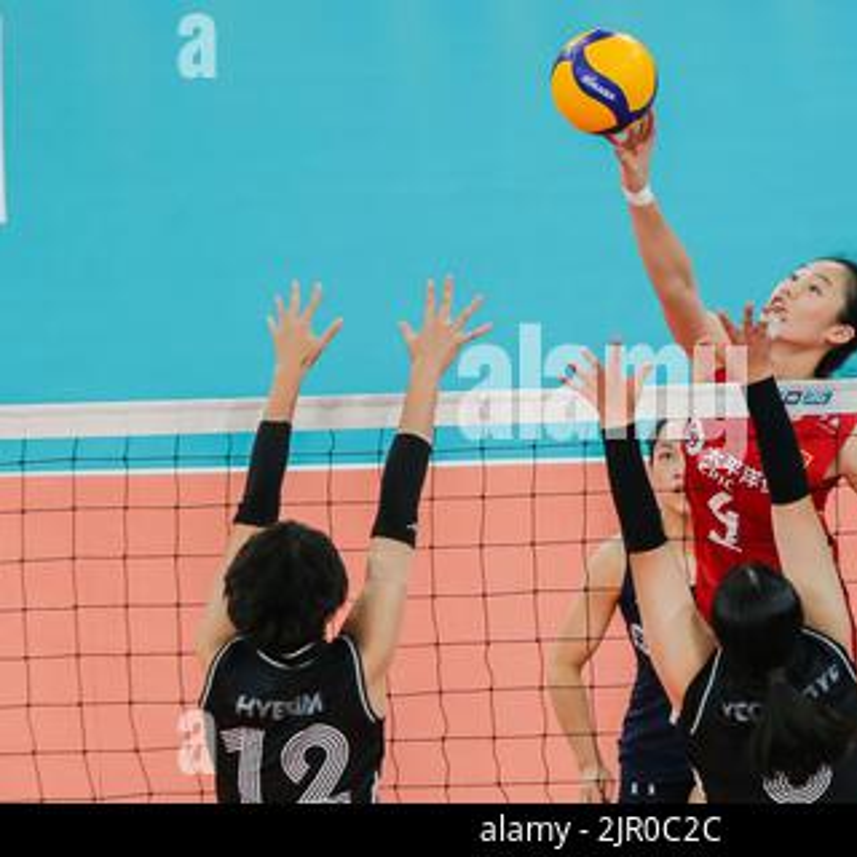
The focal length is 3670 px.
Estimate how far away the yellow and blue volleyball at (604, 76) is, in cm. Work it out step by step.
Opposite edges: (549, 81), (658, 81)
True size ~ 27.2 cm
Size in the image = 658 - 549 = 109 px
Depth = focal length * true size / size in the image = 3670 * 27.2 / 109 = 915.8 cm
